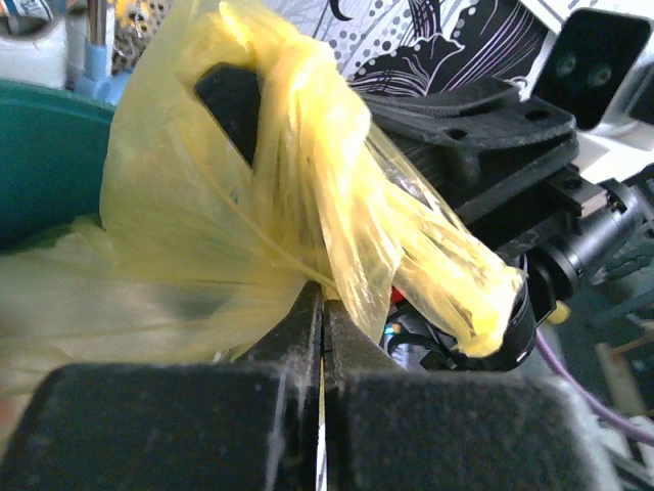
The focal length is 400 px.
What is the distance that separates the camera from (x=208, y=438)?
0.103 feet

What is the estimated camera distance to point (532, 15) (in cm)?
61.8

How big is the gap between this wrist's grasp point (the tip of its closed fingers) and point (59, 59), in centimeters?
50.7

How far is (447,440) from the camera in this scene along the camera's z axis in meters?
0.031

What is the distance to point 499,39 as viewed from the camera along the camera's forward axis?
0.651 m

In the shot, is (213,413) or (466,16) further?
(466,16)

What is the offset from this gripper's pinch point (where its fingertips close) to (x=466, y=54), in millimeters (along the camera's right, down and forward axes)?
(242, -354, 527)

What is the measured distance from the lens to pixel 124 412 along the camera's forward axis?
0.032 meters

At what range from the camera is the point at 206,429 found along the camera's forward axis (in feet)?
0.104

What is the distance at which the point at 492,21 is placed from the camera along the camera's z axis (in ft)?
2.088

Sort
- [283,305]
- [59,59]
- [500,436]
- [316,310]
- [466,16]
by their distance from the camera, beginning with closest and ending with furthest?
[500,436]
[316,310]
[283,305]
[59,59]
[466,16]

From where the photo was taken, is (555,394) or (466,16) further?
(466,16)

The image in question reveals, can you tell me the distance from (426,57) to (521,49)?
154 mm

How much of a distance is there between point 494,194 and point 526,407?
0.128m

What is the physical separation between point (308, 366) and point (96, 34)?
528 millimetres

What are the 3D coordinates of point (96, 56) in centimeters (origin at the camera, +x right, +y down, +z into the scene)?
(-27.3, -23.2, 46.6)

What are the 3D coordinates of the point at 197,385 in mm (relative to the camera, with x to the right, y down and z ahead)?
(-11, 11, 34)

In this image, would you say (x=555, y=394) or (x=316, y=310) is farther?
(x=316, y=310)

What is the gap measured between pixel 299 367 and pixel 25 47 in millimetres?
535

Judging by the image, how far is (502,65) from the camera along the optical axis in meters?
0.676

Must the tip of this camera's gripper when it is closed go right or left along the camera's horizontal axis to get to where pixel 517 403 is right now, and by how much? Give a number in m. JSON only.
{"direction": "right", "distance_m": 0.018}

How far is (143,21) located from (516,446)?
890mm

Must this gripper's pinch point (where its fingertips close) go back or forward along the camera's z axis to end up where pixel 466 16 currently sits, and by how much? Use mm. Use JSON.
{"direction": "forward", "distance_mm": 489}

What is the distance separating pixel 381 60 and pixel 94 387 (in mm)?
777

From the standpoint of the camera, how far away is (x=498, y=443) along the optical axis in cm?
3.1

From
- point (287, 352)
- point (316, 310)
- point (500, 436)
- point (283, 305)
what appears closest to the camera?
point (500, 436)

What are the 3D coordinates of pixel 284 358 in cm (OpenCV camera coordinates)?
(-0.9, 2.2, 8.2)
